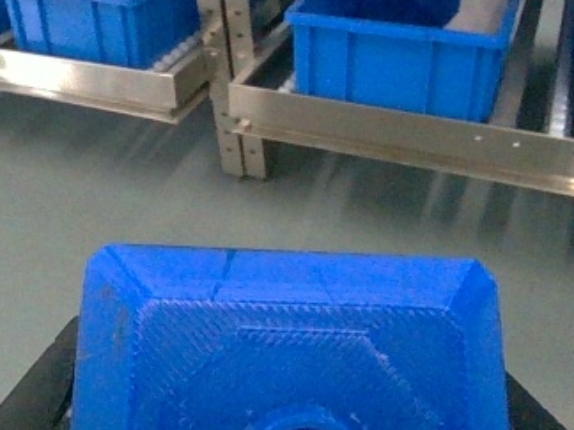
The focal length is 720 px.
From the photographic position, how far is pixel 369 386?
7.0cm

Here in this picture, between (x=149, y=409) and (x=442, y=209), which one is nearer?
(x=149, y=409)

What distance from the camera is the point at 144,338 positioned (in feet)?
0.22

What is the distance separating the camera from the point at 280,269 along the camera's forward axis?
0.07 m

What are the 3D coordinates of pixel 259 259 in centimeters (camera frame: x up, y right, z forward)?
(-0.5, -0.3, 7.5)

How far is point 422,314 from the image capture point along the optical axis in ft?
0.23

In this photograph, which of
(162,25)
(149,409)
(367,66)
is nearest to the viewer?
(149,409)

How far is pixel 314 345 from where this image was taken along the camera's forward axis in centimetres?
6.9

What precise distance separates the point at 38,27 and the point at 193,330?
150.9cm

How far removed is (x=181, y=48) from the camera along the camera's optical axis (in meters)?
1.47

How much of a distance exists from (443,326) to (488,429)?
11mm

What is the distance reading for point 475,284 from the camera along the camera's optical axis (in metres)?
0.07

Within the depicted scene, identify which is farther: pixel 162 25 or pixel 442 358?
pixel 162 25

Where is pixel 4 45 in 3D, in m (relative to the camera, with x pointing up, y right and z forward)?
(0.379, -0.630, 1.516)

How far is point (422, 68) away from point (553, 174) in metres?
0.27

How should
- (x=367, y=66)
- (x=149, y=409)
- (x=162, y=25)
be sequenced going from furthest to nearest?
(x=162, y=25) > (x=367, y=66) > (x=149, y=409)

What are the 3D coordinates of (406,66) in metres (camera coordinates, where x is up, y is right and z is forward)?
(0.242, 0.191, 1.167)

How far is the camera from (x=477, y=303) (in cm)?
7.2

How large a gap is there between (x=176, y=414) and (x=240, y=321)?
0.41 inches

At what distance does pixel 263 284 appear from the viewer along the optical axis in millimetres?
70

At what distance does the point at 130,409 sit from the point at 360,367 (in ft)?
0.07

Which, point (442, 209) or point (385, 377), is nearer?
point (385, 377)
